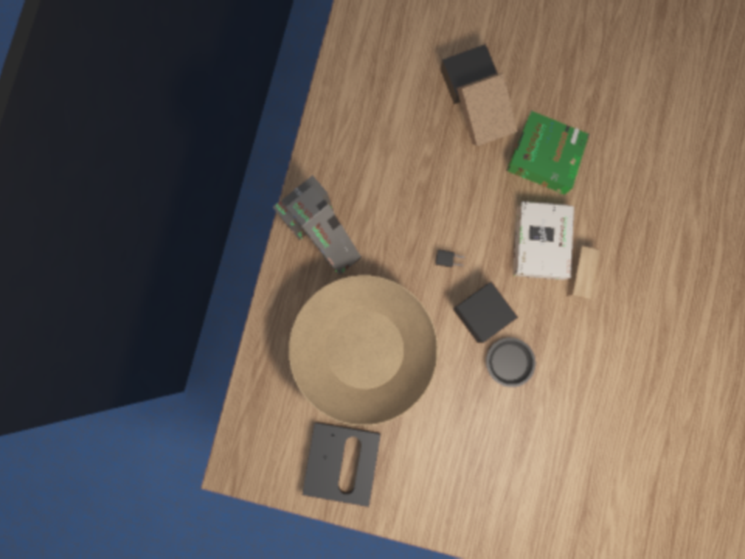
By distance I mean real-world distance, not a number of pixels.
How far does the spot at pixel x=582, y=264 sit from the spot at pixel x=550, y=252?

5.0 centimeters

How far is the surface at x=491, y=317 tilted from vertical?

90 deg

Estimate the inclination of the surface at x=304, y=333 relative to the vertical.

29 deg

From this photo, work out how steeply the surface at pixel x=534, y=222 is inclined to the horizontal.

0 deg

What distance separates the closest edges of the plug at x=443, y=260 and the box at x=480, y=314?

4.2 centimeters

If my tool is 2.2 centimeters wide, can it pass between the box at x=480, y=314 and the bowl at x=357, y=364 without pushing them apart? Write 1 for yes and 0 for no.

1

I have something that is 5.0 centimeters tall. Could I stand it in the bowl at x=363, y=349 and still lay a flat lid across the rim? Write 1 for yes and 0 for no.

1

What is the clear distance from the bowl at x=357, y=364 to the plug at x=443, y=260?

8.2 centimeters

